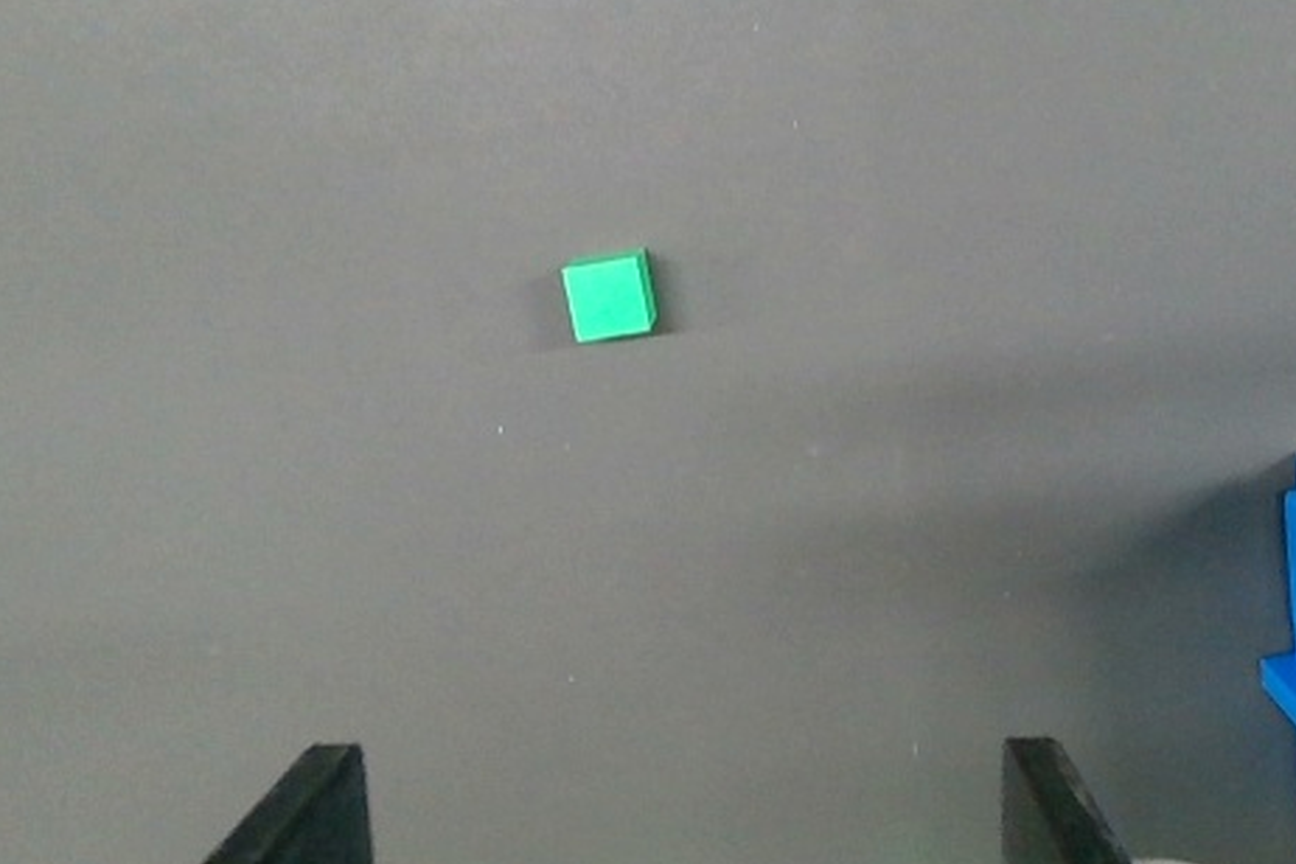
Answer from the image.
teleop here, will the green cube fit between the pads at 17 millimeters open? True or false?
false
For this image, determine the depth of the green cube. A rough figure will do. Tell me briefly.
The camera is 520 millimeters from the green cube.
